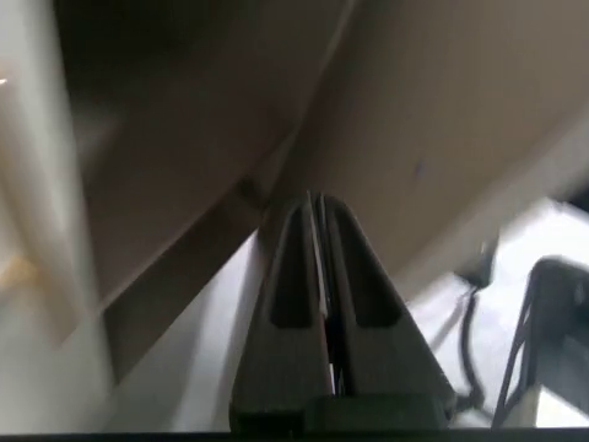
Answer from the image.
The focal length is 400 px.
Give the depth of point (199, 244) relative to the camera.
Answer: around 72.5 cm
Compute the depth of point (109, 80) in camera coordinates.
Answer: around 52.0 cm
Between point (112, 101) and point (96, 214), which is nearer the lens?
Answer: point (96, 214)
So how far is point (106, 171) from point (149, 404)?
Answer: around 44.9 cm
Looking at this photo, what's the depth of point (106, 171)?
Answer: around 44.0 cm
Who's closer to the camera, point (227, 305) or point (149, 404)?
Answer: point (149, 404)
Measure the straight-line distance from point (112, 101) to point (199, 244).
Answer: around 30.1 cm
